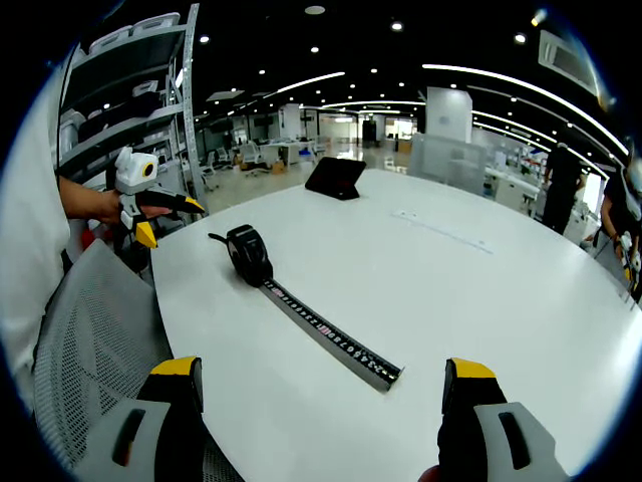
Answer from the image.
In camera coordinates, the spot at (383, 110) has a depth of 4.62 m.
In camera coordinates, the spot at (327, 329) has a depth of 0.24 m.
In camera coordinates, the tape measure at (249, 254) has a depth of 0.30 m.
